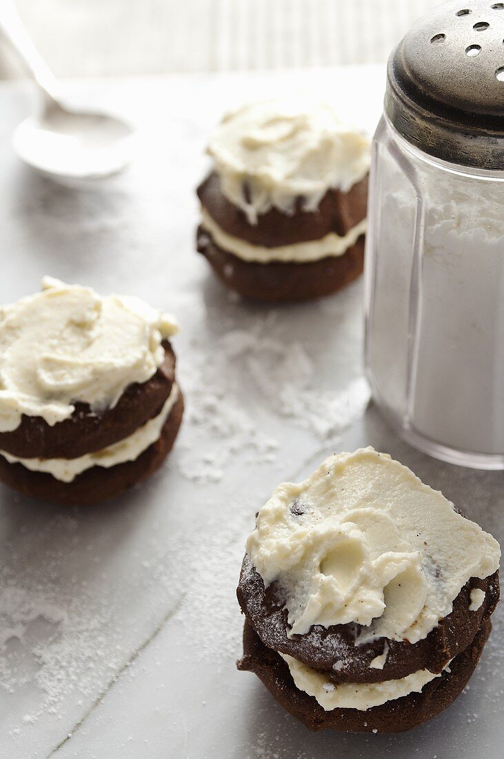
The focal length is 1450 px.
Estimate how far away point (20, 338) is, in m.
0.339
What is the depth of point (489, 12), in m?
0.301
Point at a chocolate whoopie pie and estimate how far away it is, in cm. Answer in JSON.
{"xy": [365, 596], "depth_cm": 28.4}
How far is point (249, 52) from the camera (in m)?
0.499
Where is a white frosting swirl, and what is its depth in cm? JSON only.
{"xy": [367, 548], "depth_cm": 29.0}
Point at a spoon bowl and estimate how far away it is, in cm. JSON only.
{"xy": [74, 143], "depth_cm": 44.0}
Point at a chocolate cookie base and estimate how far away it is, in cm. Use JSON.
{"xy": [343, 635], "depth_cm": 28.4}
